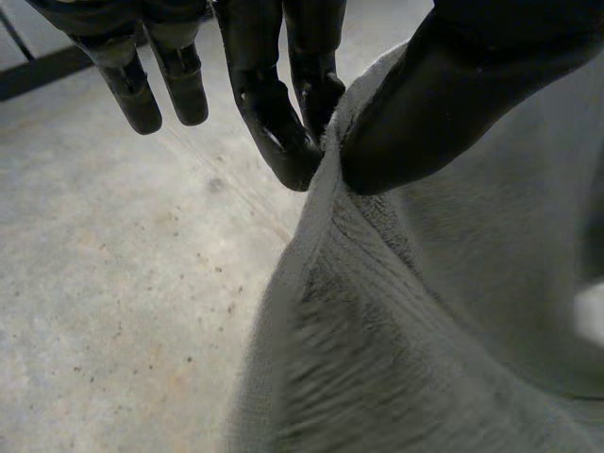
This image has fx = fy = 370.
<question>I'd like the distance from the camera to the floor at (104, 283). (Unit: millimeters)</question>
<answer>694 mm</answer>
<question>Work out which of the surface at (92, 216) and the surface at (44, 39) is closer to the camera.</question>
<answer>The surface at (92, 216)</answer>
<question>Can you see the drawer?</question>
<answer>No</answer>
